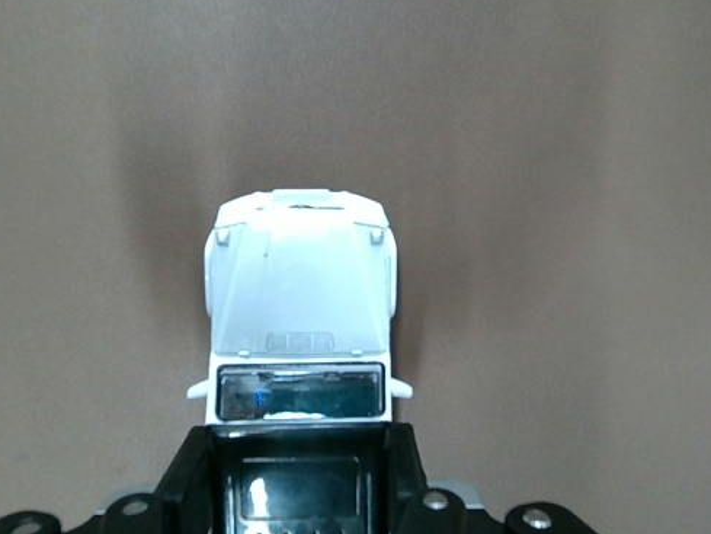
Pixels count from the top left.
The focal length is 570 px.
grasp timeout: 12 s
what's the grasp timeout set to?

12 s

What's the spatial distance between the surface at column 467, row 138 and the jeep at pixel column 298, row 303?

6.9 centimetres.

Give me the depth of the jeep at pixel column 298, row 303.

14.7 centimetres.

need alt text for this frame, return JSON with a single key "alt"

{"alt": "Top-down view of a white toy vehicle at a black gripper over a plain brownish-grey surface"}

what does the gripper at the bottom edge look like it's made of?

black plastic with metal screws

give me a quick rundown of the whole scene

A white toy off-road vehicle is seen from above, with its hood pointing toward the top of the frame. Black gripper parts with visible screws are at the bottom, right by the toy. The background is a plain brownish-grey surface with soft shadows.

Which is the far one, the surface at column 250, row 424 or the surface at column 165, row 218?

The surface at column 165, row 218.

